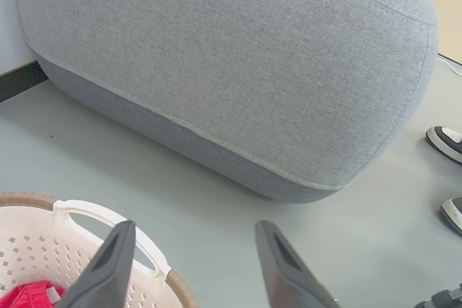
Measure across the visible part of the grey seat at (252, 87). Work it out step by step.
Real size: about 52.9 cm
Edge pixels: (59, 87), (426, 87)
Apparent size = 426 - 59 = 367 px
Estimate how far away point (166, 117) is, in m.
0.43
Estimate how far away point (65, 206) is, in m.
0.24
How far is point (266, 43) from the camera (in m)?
0.32
